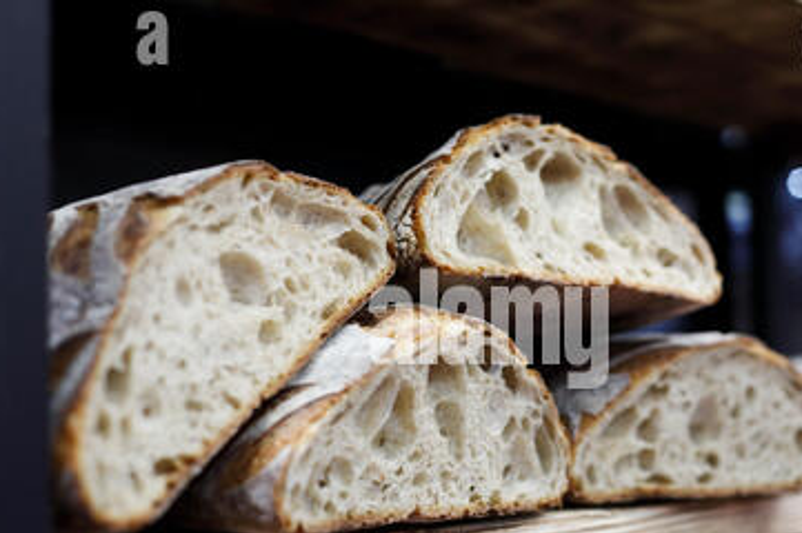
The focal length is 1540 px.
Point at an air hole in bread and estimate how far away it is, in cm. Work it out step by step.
Location: (398, 423)
Endpoints: (387, 454), (412, 387)
Apparent span = sqrt((412 - 387)**2 + (454 - 387)**2) = 72 px
Physical span ~ 3.1 cm
Depth = focal length * physical span / apparent span = 1540 * 3.1 / 72 = 66.3 cm
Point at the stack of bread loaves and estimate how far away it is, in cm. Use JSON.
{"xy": [403, 383], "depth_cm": 67.7}
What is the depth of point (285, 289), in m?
0.663
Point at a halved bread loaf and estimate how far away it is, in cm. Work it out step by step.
Location: (392, 436)
Endpoints: (183, 498), (547, 396)
Apparent span = sqrt((547 - 183)**2 + (498 - 396)**2) = 378 px
Physical span ~ 16.6 cm
Depth = focal length * physical span / apparent span = 1540 * 16.6 / 378 = 67.6 cm
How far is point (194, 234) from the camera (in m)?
0.631
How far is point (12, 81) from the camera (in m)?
0.553
